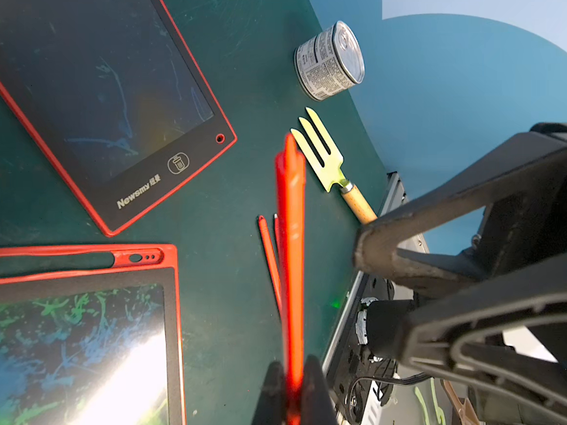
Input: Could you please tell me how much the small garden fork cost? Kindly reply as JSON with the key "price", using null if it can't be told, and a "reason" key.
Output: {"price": null, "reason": "The price of the garden fork can't be told from the photo."}
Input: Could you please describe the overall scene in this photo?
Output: A robot's gripper is seen close up over a dark green work surface, with a red stick-like object in front of it. On the surface are two dark-screened tablets with red frames, a metal can, and a small garden fork with a wooden handle. Beyond the edge of the surface there are cables and other items, with a light blue area behind.
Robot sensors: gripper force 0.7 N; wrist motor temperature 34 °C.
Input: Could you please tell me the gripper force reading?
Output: It is 0.7 N.
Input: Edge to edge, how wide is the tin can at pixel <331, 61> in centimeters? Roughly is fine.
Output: 9
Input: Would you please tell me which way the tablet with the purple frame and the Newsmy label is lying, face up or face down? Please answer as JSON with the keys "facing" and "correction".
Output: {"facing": "up", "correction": "The frame of the tablet with the Newsmy label is red, not purple."}
